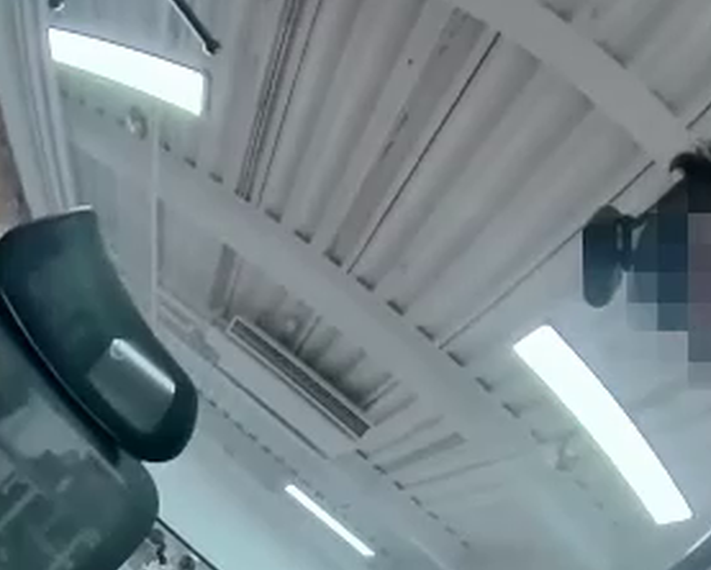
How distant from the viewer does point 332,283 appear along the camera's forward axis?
2394 mm

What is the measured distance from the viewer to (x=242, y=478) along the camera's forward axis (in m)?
3.590

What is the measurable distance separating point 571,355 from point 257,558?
11.620ft

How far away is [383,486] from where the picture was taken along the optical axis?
3252 mm

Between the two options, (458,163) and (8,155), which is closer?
(458,163)

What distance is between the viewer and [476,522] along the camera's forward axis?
299.0 cm

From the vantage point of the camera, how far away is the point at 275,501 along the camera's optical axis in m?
3.560

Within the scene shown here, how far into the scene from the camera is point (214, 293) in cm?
309.0

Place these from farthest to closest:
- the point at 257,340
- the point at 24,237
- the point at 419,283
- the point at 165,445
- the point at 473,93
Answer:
the point at 257,340, the point at 419,283, the point at 473,93, the point at 165,445, the point at 24,237

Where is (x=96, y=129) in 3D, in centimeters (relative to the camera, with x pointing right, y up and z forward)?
(-174.9, 126.7, 247.2)

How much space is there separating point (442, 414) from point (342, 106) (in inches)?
66.65

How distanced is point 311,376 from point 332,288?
761mm

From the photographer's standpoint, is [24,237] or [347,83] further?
[347,83]

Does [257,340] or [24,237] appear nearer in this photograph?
[24,237]

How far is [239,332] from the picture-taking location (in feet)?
9.053

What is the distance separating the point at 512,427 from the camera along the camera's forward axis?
223.7cm

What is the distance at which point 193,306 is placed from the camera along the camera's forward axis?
3266 millimetres

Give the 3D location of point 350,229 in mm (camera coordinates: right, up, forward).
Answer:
(-25, 309, 2296)

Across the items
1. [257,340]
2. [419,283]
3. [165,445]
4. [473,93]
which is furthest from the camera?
[257,340]

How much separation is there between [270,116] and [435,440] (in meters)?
2.364

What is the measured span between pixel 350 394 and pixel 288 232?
1330mm

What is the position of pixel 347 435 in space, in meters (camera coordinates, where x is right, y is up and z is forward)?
(-0.018, -1.071, 2.714)

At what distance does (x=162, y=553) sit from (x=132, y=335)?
3.637 meters
